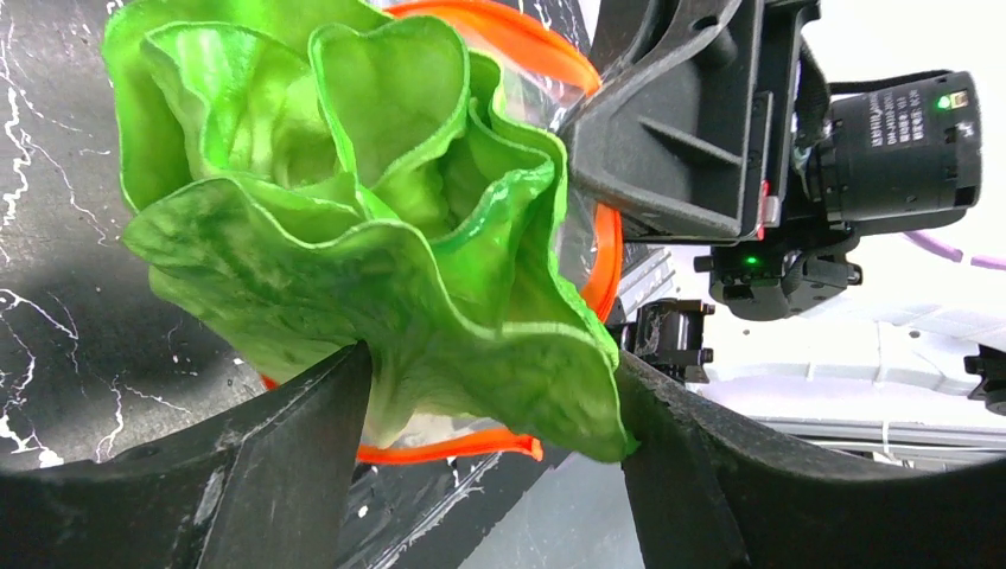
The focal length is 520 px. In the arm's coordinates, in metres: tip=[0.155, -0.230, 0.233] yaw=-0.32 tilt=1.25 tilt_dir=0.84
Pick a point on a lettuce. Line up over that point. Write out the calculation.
Lettuce: pixel (344, 195)
Where the gripper would land: (196, 367)
Gap right in the image ≈ -0.057 m, ignoring height (the point only appears right of the landing spot because of the viewpoint)
Gap up in the image ≈ 0.030 m
Image right, in the arm's axes = (cos(yaw), sin(yaw)) = (cos(-0.32), sin(-0.32)) = (0.949, -0.315)
Image up, in the arm's axes = (-sin(yaw), cos(yaw)) = (0.315, 0.949)
Move = gap right × image right + gap up × image up = -0.057 × (0.949, -0.315) + 0.030 × (0.315, 0.949) = (-0.045, 0.046) m
New position = tip + move = (0.155, -0.230) + (-0.045, 0.046) = (0.110, -0.184) m
Length of the move = √((-0.045)² + 0.046²) = 0.064 m
Lined up before the move (within 0.02 m)? 0.064 ≥ 0.02, so no
